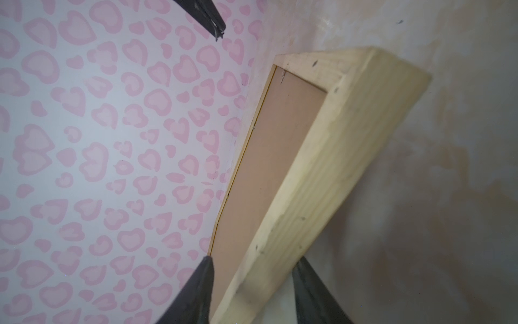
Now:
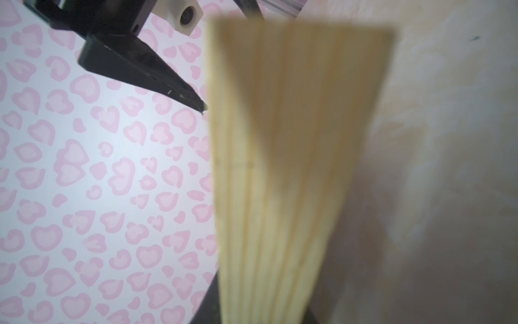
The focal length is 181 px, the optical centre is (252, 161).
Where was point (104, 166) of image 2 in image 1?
[72, 152]
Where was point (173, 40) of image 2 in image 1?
[140, 15]
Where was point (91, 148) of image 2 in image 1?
[55, 133]
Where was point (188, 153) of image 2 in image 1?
[164, 136]
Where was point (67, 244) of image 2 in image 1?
[39, 235]
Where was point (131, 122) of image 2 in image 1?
[100, 105]
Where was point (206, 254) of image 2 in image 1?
[190, 233]
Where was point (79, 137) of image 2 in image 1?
[41, 122]
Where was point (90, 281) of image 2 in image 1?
[70, 270]
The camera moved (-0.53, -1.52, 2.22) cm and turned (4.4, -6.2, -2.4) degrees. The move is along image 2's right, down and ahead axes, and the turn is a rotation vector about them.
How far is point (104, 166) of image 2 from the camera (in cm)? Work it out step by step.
In image 1: (72, 152)
Lens distortion: small
Without the rotation = (72, 152) rotated by (-4.4, 6.2, 2.4) degrees = (108, 160)
Shift in y = 160 − 166 = -6 px, too small to triangulate
Depth ≈ 50.8 cm
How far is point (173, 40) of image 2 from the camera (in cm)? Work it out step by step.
In image 1: (140, 15)
Lens distortion: small, but non-square pixels can throw off triangulation
Depth ≈ 52.3 cm
